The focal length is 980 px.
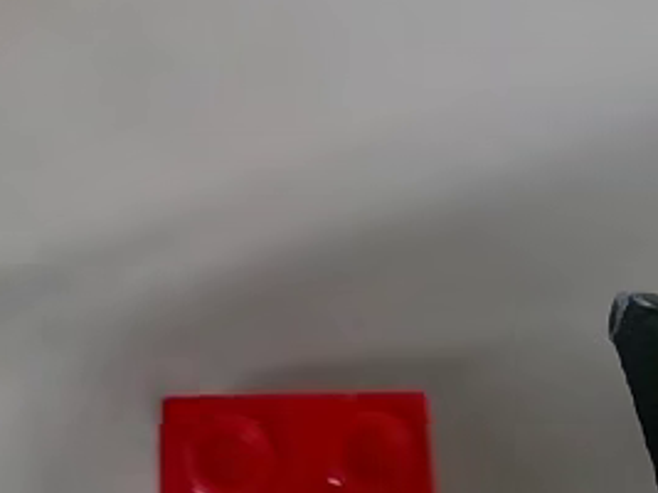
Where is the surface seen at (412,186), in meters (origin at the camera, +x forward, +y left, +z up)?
(0.149, -0.012, 0.009)

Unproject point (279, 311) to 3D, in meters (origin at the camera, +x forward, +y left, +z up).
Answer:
(0.138, 0.007, -0.009)

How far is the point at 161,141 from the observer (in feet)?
0.487

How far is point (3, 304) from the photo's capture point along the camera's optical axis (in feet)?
0.438

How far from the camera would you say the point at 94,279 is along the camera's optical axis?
13.8 centimetres

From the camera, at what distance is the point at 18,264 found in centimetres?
13.7

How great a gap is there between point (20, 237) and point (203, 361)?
3.3 centimetres

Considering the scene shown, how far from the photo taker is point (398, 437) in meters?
0.104

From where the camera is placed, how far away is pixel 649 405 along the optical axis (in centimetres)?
10.1

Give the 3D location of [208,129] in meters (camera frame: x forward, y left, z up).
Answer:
(0.150, 0.019, 0.018)

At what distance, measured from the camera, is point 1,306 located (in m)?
0.133

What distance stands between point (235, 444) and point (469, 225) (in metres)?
0.058

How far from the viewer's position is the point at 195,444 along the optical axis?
0.102m

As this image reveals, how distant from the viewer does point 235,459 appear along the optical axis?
0.334 ft
